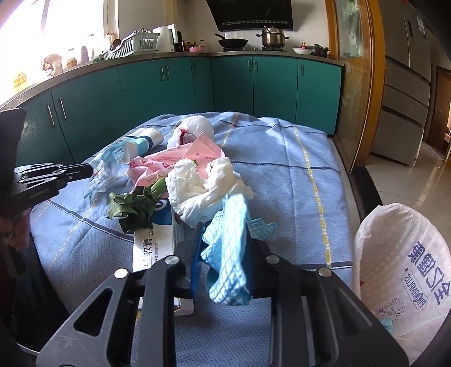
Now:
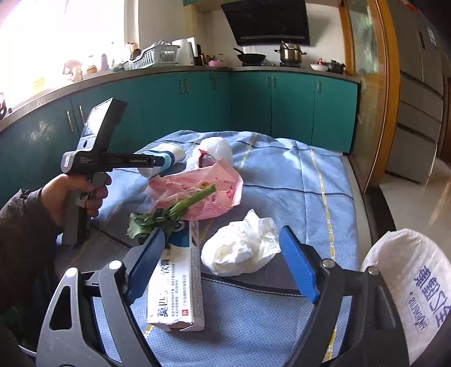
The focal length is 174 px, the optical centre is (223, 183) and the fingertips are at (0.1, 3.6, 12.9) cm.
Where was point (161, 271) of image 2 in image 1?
[144, 252]
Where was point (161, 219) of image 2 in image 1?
[141, 197]
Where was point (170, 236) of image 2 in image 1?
[151, 215]
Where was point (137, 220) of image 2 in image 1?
[116, 199]
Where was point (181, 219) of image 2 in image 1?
[163, 196]
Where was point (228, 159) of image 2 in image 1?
[209, 136]
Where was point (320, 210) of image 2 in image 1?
[307, 183]
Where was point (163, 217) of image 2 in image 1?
[144, 194]
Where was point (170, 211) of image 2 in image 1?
[151, 189]
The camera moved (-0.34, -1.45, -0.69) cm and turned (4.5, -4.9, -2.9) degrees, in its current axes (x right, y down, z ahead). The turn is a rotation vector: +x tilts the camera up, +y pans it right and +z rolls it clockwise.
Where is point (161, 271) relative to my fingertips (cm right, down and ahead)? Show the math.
Same point in image 1: (144, 252)
Lens distortion: too large to triangulate
Estimated depth: about 13.7 cm
Right of the camera: about -5.7 cm
Down from the camera: about 8.1 cm
From the fingertips = (right, down, depth) - fingertips = (-5.7, 8.1, 13.7) - (0.1, 3.6, 12.9) = (-5.8, 4.5, 0.8) cm
Between the fingers? no
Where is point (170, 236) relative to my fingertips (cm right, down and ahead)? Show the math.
Same point in image 1: (151, 215)
Lens distortion: too large to triangulate
Estimated depth: about 17.3 cm
Right of the camera: about -5.7 cm
Down from the camera: about 5.7 cm
From the fingertips = (right, down, depth) - fingertips = (-5.7, 5.7, 17.3) - (0.1, 3.6, 12.9) = (-5.8, 2.1, 4.4) cm
Between the fingers? no
